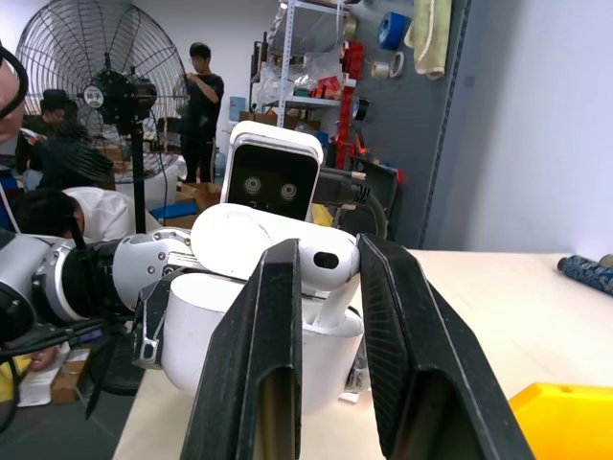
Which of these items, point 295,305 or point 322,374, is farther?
point 322,374

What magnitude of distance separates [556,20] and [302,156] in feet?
3.31

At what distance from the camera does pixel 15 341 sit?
0.876 feet

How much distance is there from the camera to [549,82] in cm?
88.0

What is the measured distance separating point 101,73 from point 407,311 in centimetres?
103.3

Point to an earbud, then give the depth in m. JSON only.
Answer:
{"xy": [325, 262], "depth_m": 0.097}

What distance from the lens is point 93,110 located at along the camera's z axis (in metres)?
0.92

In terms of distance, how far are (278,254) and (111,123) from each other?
3.304 feet

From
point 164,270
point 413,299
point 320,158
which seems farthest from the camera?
point 164,270

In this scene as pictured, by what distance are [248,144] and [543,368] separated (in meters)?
0.41

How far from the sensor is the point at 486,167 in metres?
1.06

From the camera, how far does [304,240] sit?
99 millimetres

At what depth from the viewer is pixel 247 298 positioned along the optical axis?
70 millimetres

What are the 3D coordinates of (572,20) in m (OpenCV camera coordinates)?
(0.609, -0.459, 0.835)

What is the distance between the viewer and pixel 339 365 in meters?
0.11

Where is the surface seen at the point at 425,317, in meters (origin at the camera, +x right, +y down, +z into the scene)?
(0.021, 0.016, 0.064)

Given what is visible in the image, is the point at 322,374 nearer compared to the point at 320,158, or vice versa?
the point at 322,374

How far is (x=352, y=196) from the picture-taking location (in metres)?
0.22

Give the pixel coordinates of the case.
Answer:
(206, 335)
